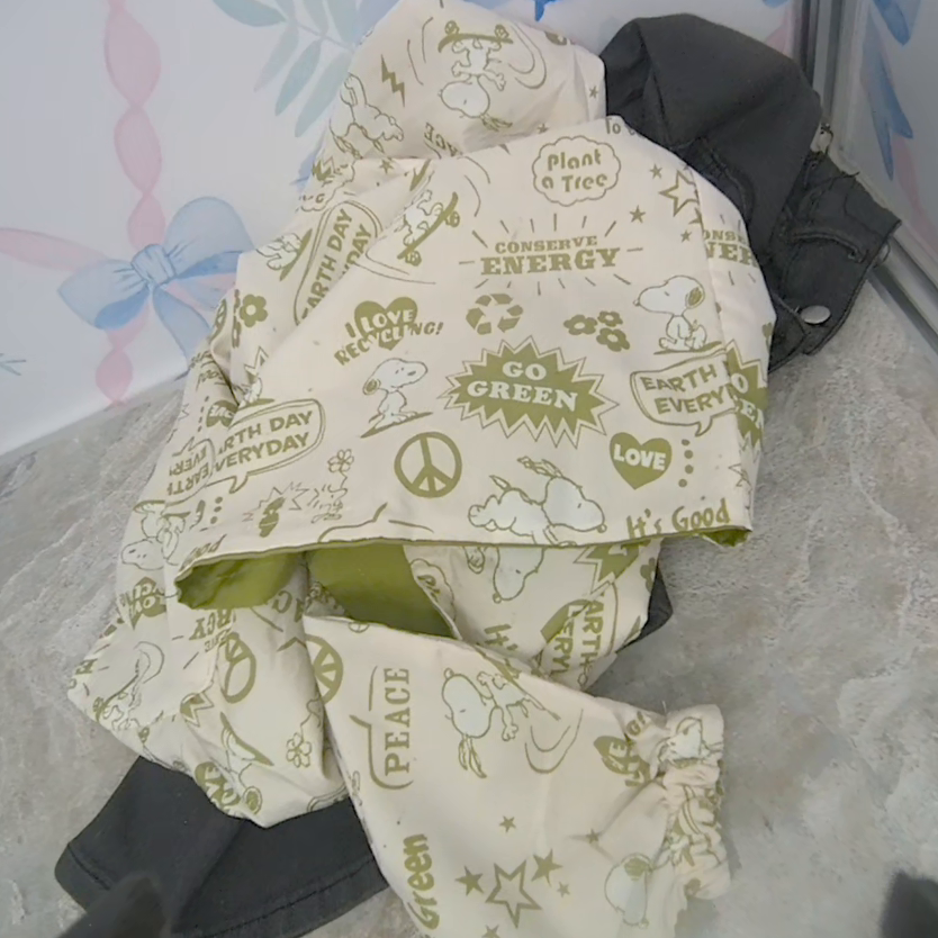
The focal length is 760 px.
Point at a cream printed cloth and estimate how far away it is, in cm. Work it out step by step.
Position in the image: (476, 391)
Opposite edges: (256, 820), (637, 137)
Apparent size = √((637 − 256)² + (820 − 137)²) = 782 px
Real size ≈ 39.6 cm
Distance = focal length × real size / apparent size = 760 × 39.6 / 782 = 38.5 cm
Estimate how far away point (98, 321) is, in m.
0.572
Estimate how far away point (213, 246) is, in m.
0.557
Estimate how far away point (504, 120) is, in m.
0.462
